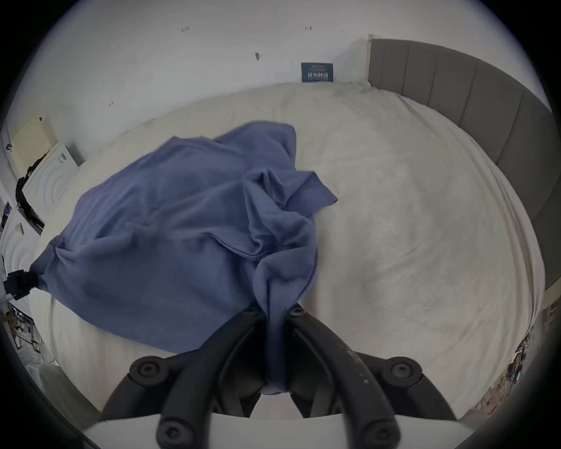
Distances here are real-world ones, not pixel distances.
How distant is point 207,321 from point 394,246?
0.624 ft

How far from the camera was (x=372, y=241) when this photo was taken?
0.499 ft

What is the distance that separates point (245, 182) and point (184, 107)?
85.7 cm

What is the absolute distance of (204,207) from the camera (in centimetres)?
17.4

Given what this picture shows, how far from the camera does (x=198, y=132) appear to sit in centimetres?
33.5

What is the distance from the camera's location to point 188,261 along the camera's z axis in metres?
0.147

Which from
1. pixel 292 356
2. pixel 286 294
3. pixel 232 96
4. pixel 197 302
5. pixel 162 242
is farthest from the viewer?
pixel 232 96

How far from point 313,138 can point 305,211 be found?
0.160 m

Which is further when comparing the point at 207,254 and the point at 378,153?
the point at 378,153

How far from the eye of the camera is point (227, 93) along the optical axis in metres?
0.732

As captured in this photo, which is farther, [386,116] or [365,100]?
[365,100]

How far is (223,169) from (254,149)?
49 millimetres

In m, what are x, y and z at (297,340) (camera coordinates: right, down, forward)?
(0.008, 0.055, 0.069)

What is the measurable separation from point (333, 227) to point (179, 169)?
0.752ft

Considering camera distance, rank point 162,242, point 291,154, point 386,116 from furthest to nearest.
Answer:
1. point 386,116
2. point 291,154
3. point 162,242

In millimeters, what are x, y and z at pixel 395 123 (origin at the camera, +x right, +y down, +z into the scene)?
(260, -228, 284)

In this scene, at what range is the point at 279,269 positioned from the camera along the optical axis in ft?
0.382

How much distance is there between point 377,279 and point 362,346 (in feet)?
0.196

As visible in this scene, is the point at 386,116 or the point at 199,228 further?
the point at 386,116

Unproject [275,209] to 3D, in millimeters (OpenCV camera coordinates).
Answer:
(-4, -13, 150)

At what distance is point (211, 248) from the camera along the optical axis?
149 mm

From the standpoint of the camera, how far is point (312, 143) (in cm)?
24.6

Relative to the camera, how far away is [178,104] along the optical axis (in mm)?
712
